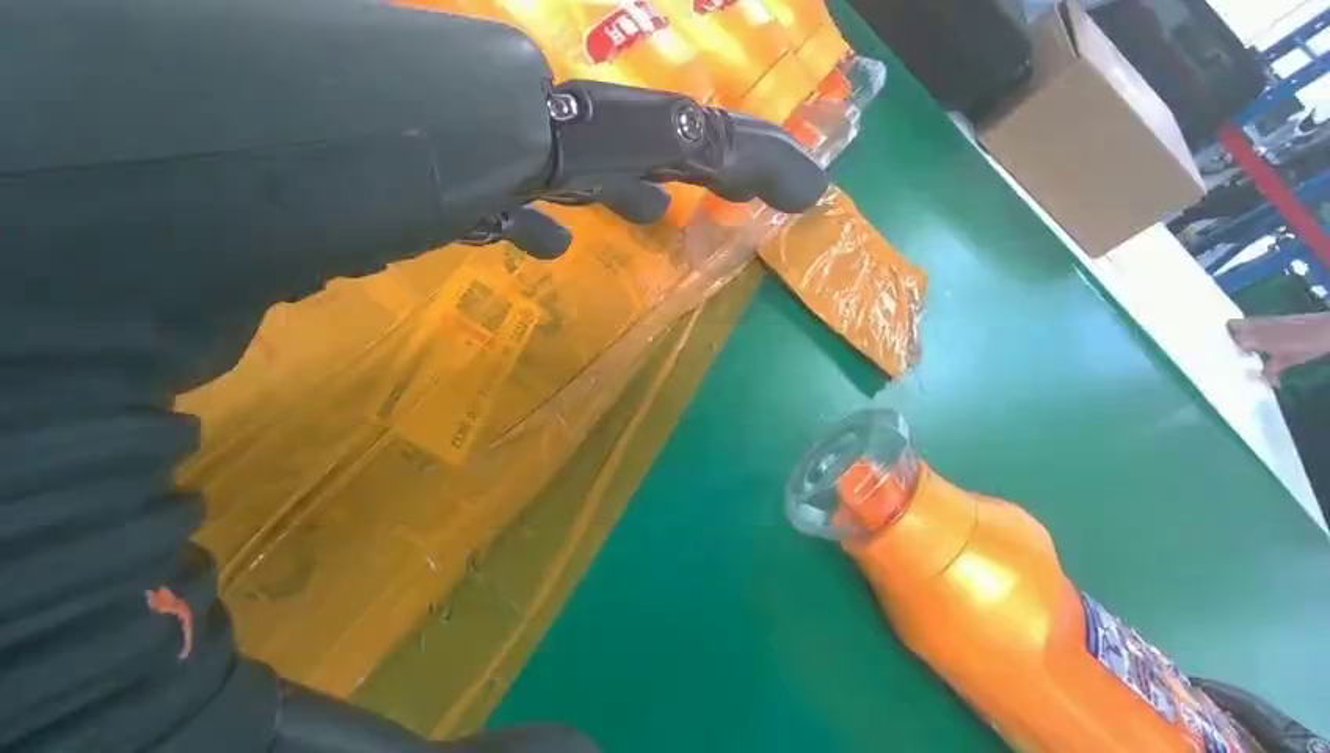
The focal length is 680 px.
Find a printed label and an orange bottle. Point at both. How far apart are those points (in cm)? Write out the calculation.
Printed label: pixel (1128, 658), depth ≈ 25.8 cm
Orange bottle: pixel (1050, 667), depth ≈ 24.5 cm
Gap in the image plane ≈ 3.8 cm
Depth gap = 25.8 − 24.5 = 1.3 cm
Straight-line distance = √(gap in the image plane² + depth gap²) = √(3.8² + 1.3²) = 4.0 cm
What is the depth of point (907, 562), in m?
0.254
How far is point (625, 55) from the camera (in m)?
0.260
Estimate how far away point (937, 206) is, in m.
0.557
